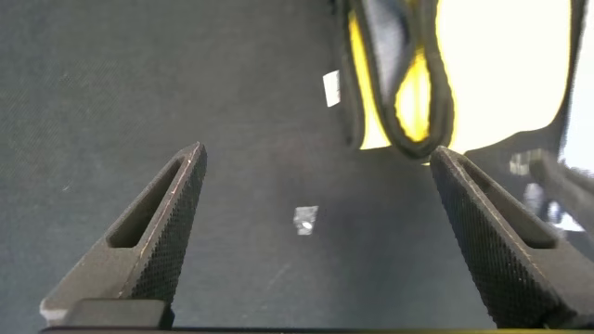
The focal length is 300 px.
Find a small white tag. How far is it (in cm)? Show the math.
Location: (330, 78)
Endpoints: (330, 72), (334, 104)
Span in pixels = sqrt((334 - 330)**2 + (104 - 72)**2) = 32 px
Physical span ~ 2.5 cm
Depth = focal length * physical span / span in pixels = 300 * 2.5 / 32 = 23.4 cm
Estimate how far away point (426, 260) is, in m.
0.271
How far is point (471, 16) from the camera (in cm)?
18.4
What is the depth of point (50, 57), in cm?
22.5
